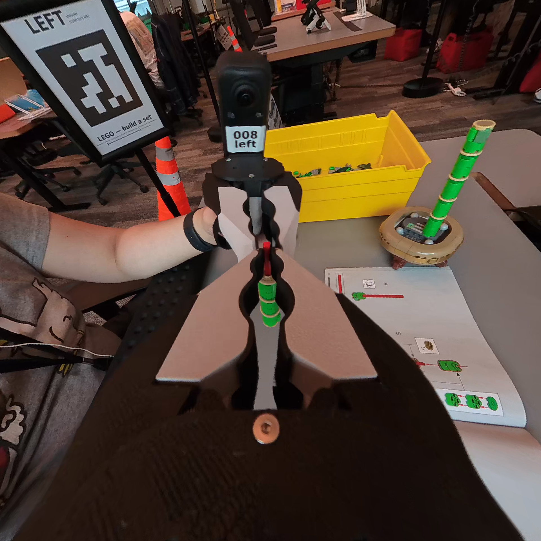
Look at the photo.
Which is closer to the camera if you compare the point at column 132, row 18 and the point at column 113, row 62? Answer: The point at column 113, row 62
Which is nearer to us in this shot, the point at column 447, row 362 or the point at column 228, row 334? Answer: The point at column 228, row 334
If you measured from the camera, would the point at column 129, row 86 or the point at column 199, row 194 be closer? Answer: The point at column 129, row 86
What's the spatial distance between the point at column 505, row 20 and the point at column 132, row 18, in centimeters? Round it. Answer: Approx. 420 cm
how far away is the point at column 505, row 20 from the camera in this shot
Give it in centimeters. Round it. Answer: Approx. 265 cm
For the log: distance between the point at column 199, row 194 and the point at column 129, row 86, in centimeters? Round it. Answer: Approx. 140 cm
